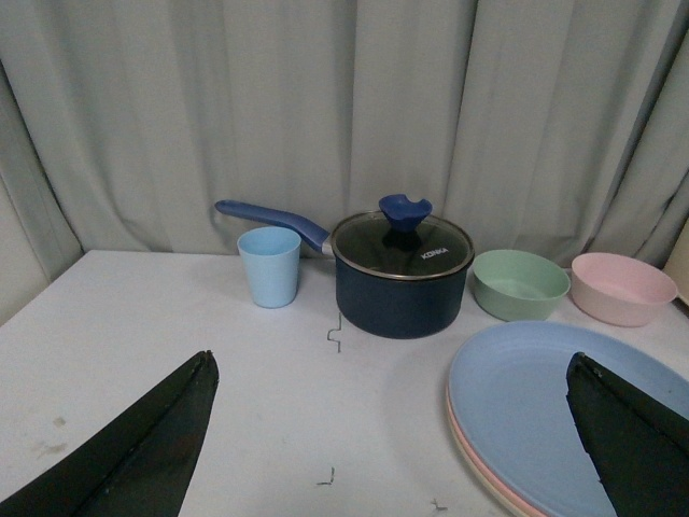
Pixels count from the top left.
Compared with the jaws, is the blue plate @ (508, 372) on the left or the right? right
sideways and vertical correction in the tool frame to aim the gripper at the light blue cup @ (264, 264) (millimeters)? 101 mm to the left and 180 mm down
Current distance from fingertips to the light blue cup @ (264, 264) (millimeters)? 412 mm
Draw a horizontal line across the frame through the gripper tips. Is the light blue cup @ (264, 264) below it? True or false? false
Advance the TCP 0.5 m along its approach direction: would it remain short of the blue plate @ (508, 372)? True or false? false
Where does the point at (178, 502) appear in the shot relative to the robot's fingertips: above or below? below
